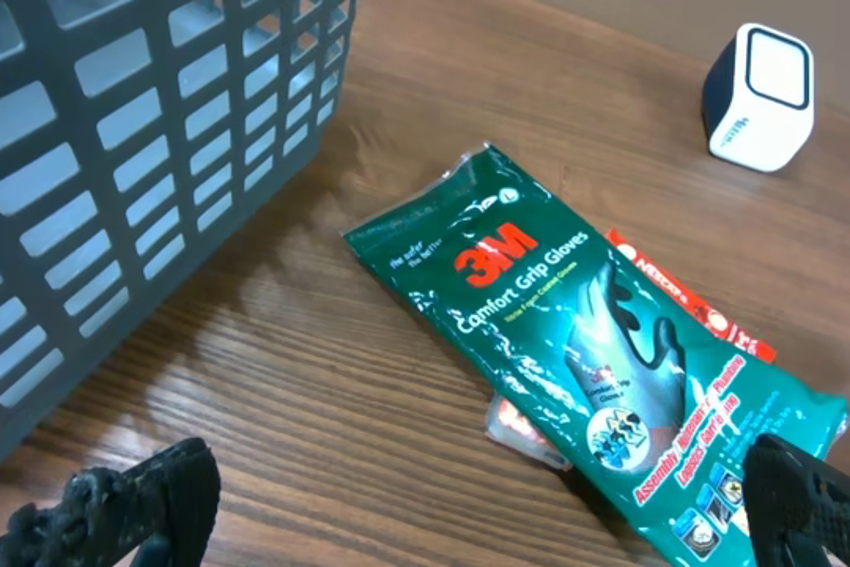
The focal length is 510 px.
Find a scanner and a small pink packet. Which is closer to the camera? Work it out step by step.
Scanner: at (761, 96), depth: about 48.0 cm
Small pink packet: at (520, 429), depth: about 27.4 cm
Compare the depths: 27.4 < 48.0
Answer: small pink packet
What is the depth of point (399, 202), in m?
0.37
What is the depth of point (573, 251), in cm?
33.5
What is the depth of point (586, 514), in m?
0.29
